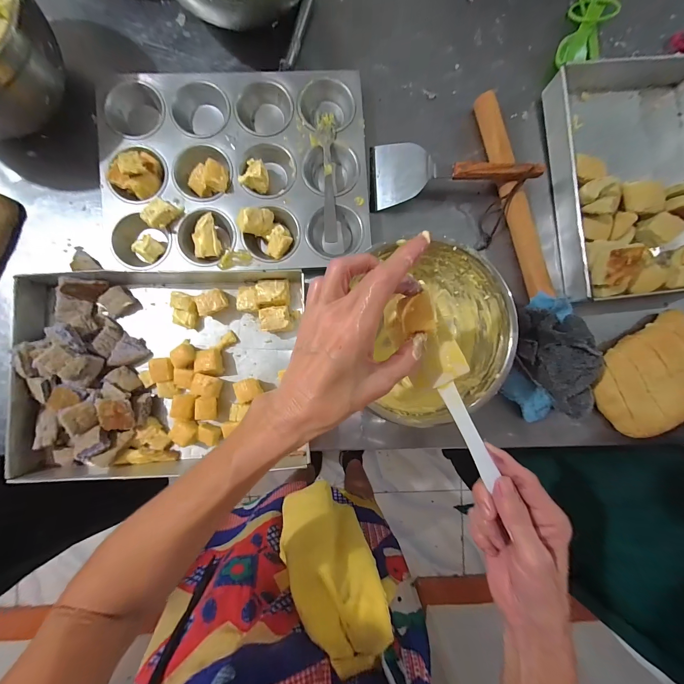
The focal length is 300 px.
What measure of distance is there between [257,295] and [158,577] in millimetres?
279

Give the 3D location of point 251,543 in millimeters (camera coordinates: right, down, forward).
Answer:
(-142, 318, 478)

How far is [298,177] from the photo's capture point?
391mm

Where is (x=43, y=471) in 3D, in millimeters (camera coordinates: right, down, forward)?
(-359, 156, 366)

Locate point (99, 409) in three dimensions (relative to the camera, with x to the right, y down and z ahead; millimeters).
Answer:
(-281, 78, 353)

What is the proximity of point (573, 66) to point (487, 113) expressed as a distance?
14.9cm

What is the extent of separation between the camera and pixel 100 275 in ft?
1.232

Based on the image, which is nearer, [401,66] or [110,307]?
[110,307]

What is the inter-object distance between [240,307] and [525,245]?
1.264 feet

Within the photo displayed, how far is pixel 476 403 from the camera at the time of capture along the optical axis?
31.0 cm

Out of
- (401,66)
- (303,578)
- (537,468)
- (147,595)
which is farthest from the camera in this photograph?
(537,468)

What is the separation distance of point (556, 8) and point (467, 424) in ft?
2.051

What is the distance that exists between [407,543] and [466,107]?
1.282 metres

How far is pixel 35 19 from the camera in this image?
1.046 feet

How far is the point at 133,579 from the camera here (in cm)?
20.4

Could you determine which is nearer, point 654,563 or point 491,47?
point 654,563

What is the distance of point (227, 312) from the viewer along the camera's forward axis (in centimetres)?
40.4

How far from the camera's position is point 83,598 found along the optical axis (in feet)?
0.661

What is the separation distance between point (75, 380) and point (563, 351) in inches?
22.67

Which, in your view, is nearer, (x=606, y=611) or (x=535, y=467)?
(x=606, y=611)

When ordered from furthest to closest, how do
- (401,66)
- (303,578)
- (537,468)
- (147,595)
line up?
1. (537,468)
2. (401,66)
3. (303,578)
4. (147,595)

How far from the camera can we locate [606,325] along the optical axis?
500 mm

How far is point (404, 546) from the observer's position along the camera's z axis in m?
1.121
